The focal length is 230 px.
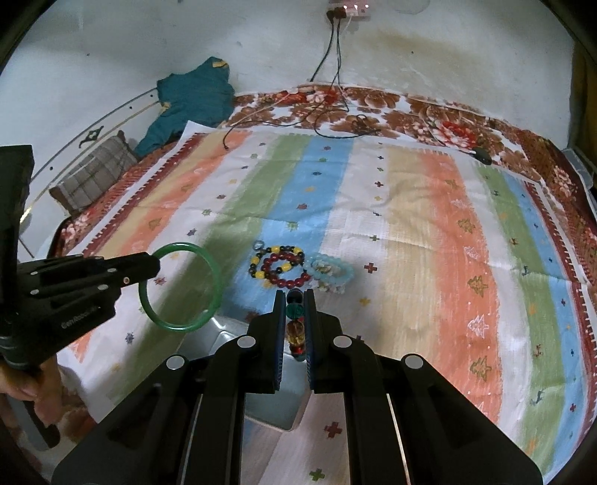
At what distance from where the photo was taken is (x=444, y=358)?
228mm

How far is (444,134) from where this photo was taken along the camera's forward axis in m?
0.611

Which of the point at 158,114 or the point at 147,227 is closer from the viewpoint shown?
the point at 147,227

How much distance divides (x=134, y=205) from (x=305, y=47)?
2.954ft

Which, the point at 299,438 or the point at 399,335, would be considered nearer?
the point at 299,438

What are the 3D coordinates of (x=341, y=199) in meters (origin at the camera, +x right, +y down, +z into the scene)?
(0.087, -0.089, 0.443)

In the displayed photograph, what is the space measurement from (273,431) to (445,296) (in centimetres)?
29.5

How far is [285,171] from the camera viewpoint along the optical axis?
0.531 metres

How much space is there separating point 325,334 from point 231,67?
1.247 metres

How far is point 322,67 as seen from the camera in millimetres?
767

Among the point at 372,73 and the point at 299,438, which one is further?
the point at 372,73

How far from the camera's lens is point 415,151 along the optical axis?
56.0cm

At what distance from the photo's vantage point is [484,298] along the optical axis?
26.9 centimetres

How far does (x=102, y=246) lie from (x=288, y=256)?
1.607ft

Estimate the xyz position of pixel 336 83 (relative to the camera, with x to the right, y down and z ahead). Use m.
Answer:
(0.167, -0.695, 0.806)

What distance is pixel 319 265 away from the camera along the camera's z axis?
349 millimetres

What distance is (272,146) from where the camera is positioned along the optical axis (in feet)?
2.054

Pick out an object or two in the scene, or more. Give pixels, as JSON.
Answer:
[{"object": "dark red bead bracelet", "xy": [284, 266]}, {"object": "grey box", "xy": [231, 336]}, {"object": "multicoloured bead bracelet", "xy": [295, 328]}, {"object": "pale blue bead bracelet", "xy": [332, 272]}]
